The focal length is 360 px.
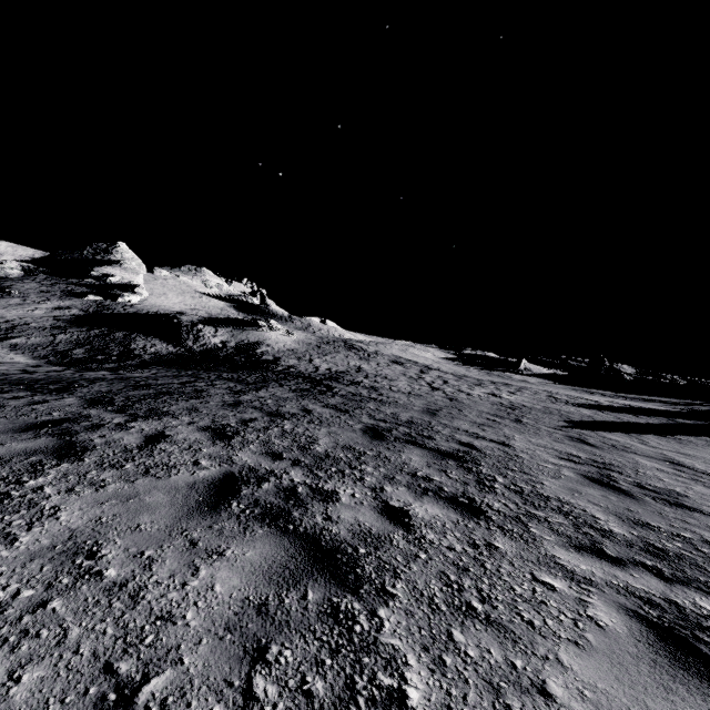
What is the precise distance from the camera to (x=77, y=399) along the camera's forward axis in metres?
8.36

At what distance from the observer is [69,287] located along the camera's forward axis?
5234cm

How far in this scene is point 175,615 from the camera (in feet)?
6.95

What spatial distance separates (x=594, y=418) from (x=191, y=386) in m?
15.8

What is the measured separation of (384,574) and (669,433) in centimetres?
1559

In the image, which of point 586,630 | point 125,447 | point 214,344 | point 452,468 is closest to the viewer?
point 586,630

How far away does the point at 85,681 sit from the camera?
1664mm

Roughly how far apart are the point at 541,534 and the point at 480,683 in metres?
2.37

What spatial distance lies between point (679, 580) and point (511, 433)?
636cm

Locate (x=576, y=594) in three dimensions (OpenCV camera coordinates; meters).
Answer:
(1.71, 1.85, 2.74)

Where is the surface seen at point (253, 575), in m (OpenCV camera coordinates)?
(-0.73, 1.59, 2.56)

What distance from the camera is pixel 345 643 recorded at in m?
2.02

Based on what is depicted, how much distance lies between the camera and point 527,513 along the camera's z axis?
4293mm

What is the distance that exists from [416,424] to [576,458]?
3490 millimetres

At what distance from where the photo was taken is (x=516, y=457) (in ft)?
22.5

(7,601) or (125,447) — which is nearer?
(7,601)

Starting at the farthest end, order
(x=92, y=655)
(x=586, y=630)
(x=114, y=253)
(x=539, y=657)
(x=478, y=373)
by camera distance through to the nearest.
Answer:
1. (x=114, y=253)
2. (x=478, y=373)
3. (x=586, y=630)
4. (x=539, y=657)
5. (x=92, y=655)

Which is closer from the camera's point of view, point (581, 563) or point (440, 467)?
point (581, 563)

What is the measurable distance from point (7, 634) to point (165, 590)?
75cm

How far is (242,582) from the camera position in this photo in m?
2.46

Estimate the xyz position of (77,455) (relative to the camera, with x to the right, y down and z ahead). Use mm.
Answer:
(-3587, 1296, 4582)

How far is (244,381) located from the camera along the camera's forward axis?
15383mm

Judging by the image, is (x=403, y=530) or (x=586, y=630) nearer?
(x=586, y=630)
